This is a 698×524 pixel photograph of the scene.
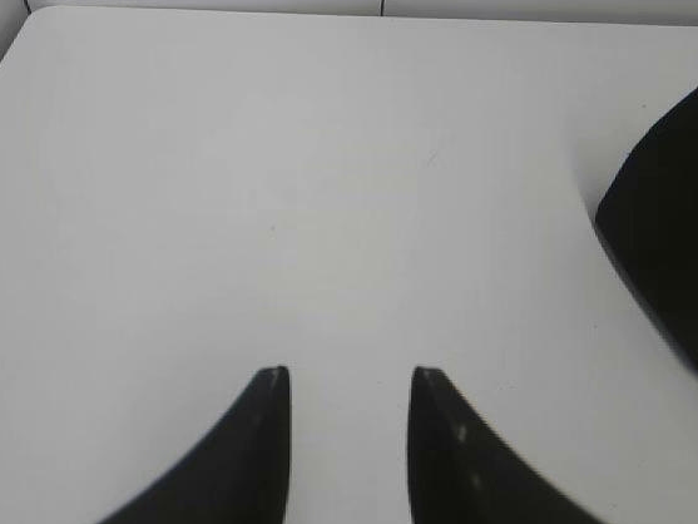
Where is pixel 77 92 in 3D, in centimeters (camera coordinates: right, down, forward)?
(-24.3, -15.2, 54.6)

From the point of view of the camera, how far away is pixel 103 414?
0.354 metres

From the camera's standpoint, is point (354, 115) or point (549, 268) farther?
point (354, 115)

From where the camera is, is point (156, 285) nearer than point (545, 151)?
Yes

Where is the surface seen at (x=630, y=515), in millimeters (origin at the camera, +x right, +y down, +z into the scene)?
(151, 135, 338)

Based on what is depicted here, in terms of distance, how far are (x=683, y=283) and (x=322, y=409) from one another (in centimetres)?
23.7

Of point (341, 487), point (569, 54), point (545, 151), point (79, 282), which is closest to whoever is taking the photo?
point (341, 487)

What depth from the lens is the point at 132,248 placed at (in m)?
0.434

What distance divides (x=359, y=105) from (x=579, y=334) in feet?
0.915

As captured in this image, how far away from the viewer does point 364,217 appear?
469mm

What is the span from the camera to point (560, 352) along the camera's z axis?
402 mm

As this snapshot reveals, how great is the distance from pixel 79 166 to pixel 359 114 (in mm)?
238

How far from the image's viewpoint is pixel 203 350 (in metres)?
0.385

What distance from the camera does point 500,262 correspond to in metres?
0.448

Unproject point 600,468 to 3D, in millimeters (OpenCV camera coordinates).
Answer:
(141, 116, 354)

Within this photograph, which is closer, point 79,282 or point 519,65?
point 79,282

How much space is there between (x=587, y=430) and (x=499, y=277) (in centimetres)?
11.7

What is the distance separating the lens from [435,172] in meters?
0.508

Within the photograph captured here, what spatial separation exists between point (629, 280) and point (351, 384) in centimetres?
21.8

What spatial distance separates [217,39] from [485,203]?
0.327 metres

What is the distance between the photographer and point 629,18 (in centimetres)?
70.8

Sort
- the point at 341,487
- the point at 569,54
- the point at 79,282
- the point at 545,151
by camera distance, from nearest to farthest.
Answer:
the point at 341,487 → the point at 79,282 → the point at 545,151 → the point at 569,54

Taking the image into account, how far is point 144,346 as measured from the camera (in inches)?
15.11
